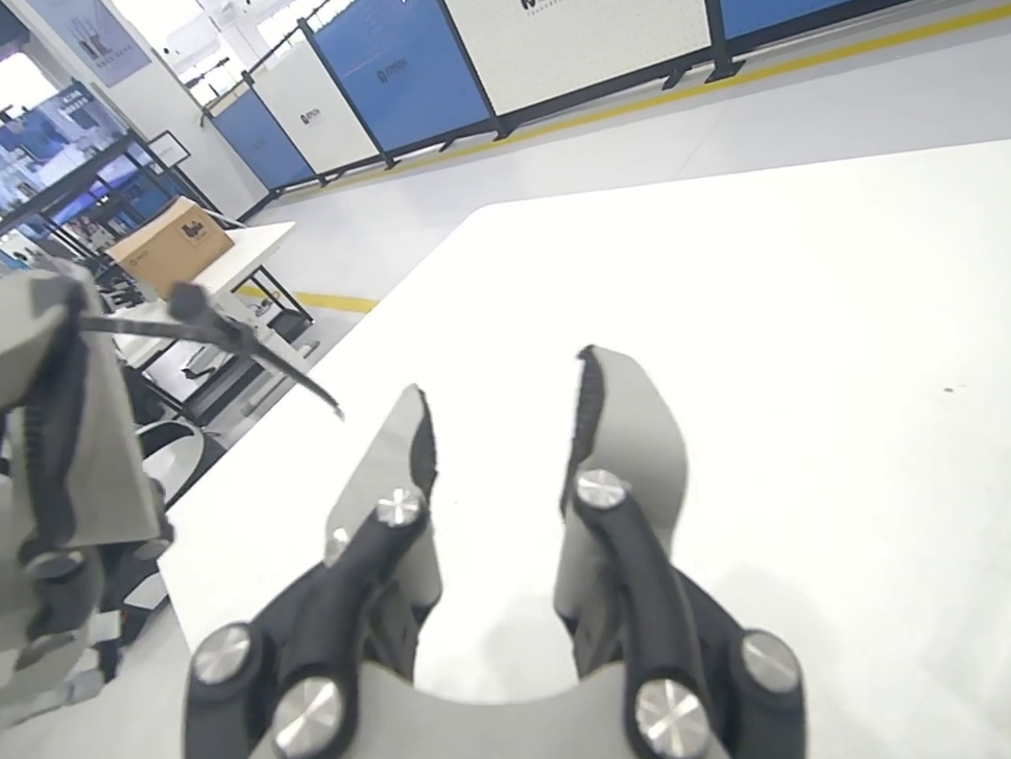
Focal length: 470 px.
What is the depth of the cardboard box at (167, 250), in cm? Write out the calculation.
Actual size ≈ 30.0 cm
Endpoints: (133, 276), (212, 217)
Size in pixels = sqrt((212 - 133)^2 + (276 - 217)^2) = 99 px
Depth = focal length * actual size / size in pixels = 470 * 30.0 / 99 = 142.4 cm
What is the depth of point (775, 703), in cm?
6.5
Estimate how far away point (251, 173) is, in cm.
432.9
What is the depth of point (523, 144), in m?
2.62
